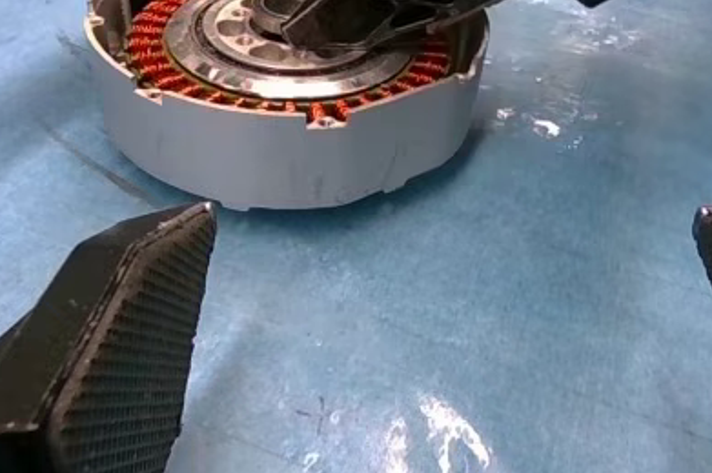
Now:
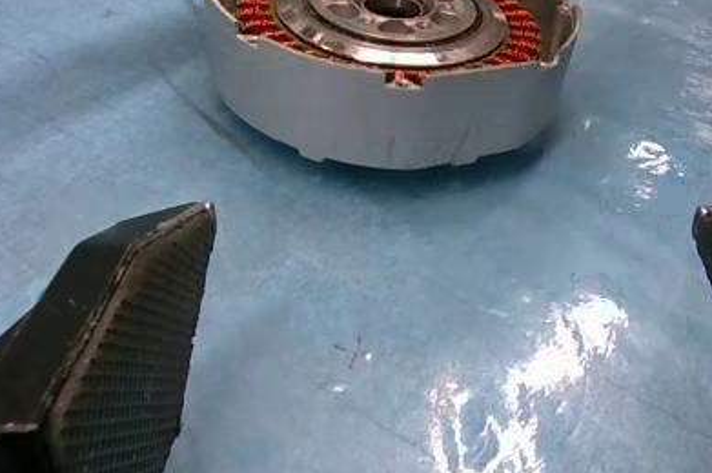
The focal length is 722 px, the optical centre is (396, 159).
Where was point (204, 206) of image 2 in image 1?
on the gripper
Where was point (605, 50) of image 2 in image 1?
[504, 36]
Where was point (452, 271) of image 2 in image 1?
[402, 304]
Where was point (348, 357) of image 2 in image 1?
[314, 422]
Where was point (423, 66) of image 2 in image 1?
[338, 95]
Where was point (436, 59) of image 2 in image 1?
[350, 84]
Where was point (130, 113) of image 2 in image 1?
[22, 183]
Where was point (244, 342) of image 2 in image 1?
[201, 428]
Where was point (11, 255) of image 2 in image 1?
out of view
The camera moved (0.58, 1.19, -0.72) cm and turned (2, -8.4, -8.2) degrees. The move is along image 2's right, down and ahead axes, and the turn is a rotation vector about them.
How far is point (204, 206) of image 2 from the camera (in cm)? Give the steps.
Same point in image 1: it moves with the camera, so can't triangulate
Depth by eye ≈ 10.2 cm
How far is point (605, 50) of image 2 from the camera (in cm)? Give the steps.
Same point in image 1: (504, 36)
Lens distortion: small
Corrected for the turn = (504, 36) rotated by (-2, 8.4, 8.2) degrees = (630, 83)
Disparity in y = 83 − 50 = 33 px
Pixels from centre = 83 − 159 = -76 px
Depth = (focal length × move down − pixels from centre × move ahead) ÷ disparity = (722 × 1.19 − (-76) × (-0.72)) ÷ 33 = (859.18 − 54.72) ÷ 33 = 804.46 ÷ 33 = 24.4 cm
